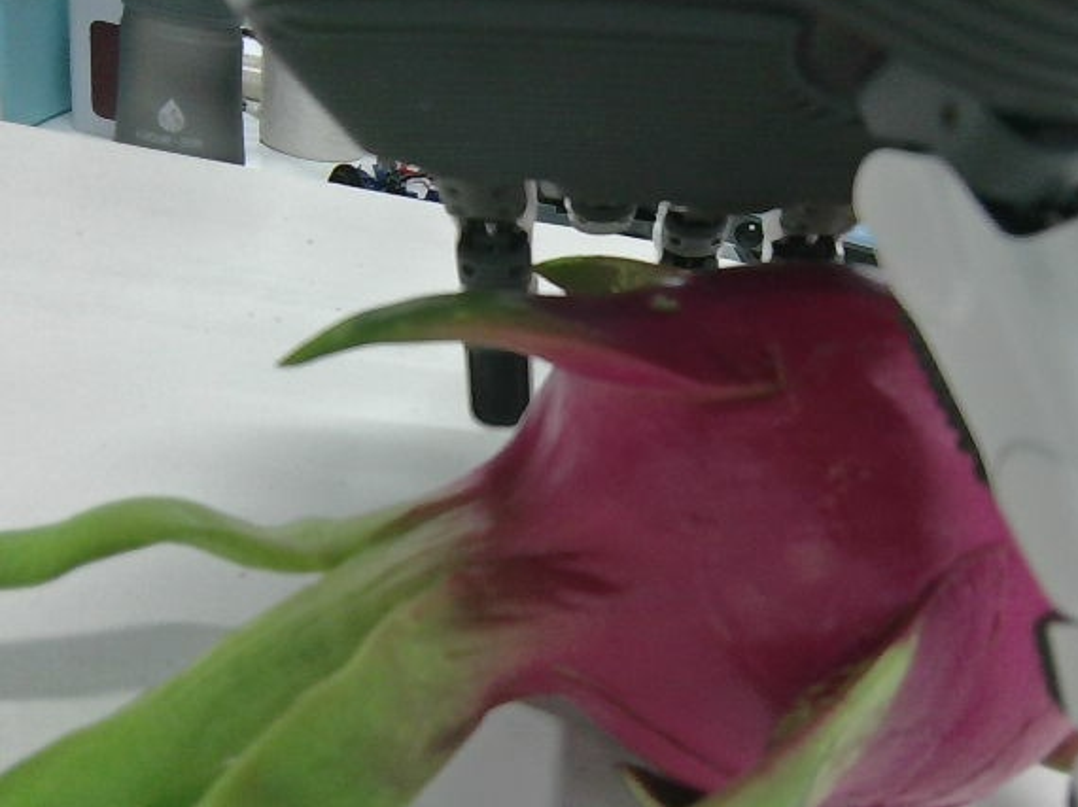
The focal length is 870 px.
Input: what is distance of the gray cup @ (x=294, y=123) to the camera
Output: ~67.3 cm.
